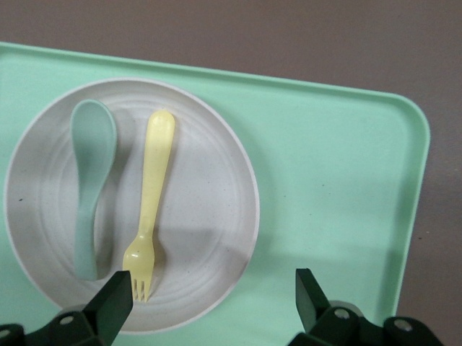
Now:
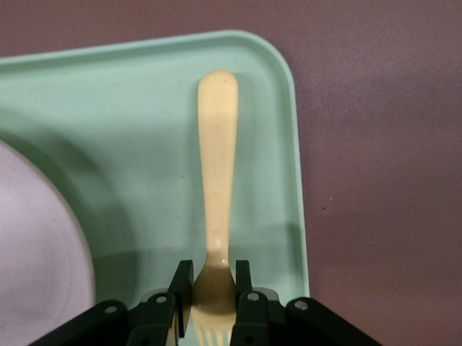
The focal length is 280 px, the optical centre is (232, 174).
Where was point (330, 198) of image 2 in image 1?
[428, 232]
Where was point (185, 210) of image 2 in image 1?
[318, 210]
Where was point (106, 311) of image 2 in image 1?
on the gripper
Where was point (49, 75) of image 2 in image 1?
[256, 90]
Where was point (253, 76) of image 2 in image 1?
[397, 128]
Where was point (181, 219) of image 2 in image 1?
[313, 217]
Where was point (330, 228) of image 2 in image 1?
[422, 256]
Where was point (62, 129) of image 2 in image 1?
[251, 128]
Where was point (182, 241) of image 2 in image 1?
[308, 234]
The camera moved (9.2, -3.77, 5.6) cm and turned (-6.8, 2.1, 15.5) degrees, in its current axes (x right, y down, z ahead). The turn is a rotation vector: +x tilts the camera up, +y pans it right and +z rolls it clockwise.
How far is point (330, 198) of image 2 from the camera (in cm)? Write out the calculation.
Same point in image 1: (428, 232)
Lens distortion: small
Corrected for the turn = (428, 232) rotated by (6.8, -2.1, -15.5) degrees = (416, 146)
Shift in x = 416 − 330 = 86 px
Pixels from centre = 416 − 232 = 184 px
Depth = (focal length × move right − pixels from centre × move ahead) / shift = (280 × 9.2 − 184 × 5.6) / 86 = (2576 − 1030.4) / 86 = 1545.6 / 86 = 18.0 cm
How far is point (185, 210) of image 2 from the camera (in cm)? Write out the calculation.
Same point in image 1: (318, 210)
Lens distortion: small
Corrected for the turn = (318, 210) rotated by (6.8, -2.1, -15.5) degrees = (309, 154)
Shift in x = 309 − 185 = 124 px
Pixels from centre = 309 − 232 = 77 px
Depth = (focal length × move right − pixels from centre × move ahead) / shift = (280 × 9.2 − 77 × 5.6) / 124 = (2576 − 431.2) / 124 = 2144.8 / 124 = 17.3 cm
